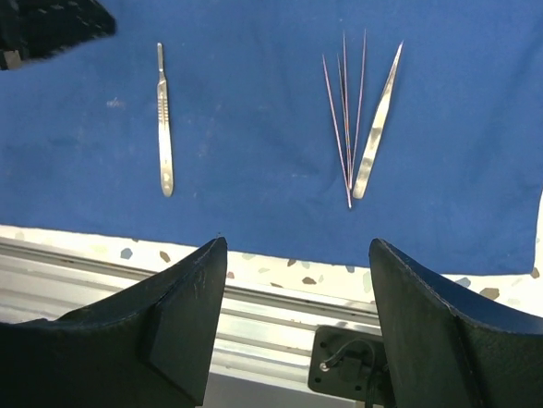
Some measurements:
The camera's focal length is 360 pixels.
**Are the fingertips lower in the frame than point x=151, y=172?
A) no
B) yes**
B

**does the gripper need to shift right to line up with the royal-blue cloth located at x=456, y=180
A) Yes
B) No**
A

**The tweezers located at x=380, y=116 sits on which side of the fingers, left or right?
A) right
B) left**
A

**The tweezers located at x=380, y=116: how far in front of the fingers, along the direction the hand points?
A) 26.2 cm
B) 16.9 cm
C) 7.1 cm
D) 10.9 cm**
B

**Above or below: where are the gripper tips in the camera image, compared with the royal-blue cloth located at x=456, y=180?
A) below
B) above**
A

